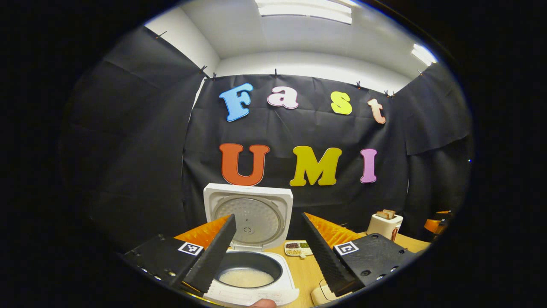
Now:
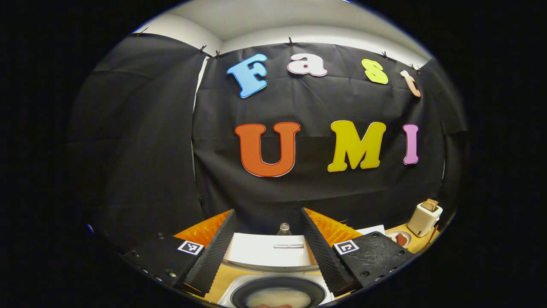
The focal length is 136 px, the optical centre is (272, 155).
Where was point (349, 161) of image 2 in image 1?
[308, 178]
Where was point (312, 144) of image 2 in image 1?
[278, 163]
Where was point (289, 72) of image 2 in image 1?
[267, 103]
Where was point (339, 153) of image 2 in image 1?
[299, 172]
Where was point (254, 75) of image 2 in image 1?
[240, 103]
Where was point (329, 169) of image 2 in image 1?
[291, 184]
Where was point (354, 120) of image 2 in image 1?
[313, 146]
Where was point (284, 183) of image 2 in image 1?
hidden
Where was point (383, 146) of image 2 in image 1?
[340, 167]
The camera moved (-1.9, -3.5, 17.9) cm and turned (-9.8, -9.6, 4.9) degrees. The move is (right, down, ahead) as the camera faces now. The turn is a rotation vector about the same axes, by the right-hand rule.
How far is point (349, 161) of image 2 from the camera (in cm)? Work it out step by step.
Match in image 1: (308, 178)
Lens distortion: too large to triangulate
Estimated depth ≈ 57.6 cm
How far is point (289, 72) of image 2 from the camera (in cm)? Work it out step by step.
Match in image 1: (267, 103)
Lens distortion: too large to triangulate
Estimated depth ≈ 59.6 cm
